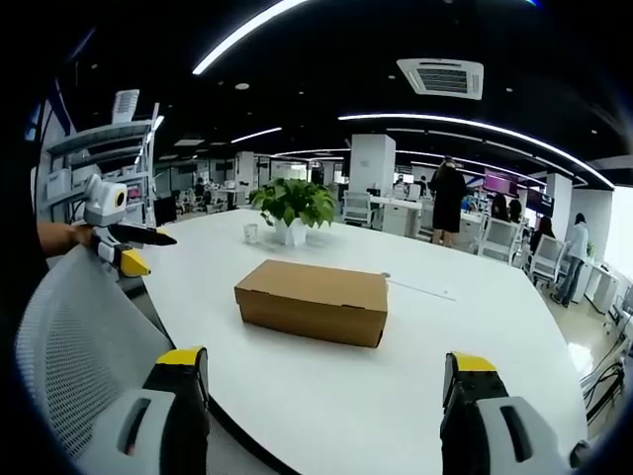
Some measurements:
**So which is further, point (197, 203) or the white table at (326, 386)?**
point (197, 203)

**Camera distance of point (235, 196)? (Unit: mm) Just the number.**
5243

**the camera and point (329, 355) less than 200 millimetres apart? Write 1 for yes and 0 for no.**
0

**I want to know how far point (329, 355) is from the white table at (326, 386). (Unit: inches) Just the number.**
2.8

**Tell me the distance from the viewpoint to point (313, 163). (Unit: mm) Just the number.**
5489

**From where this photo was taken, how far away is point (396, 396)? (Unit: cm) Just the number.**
26.3

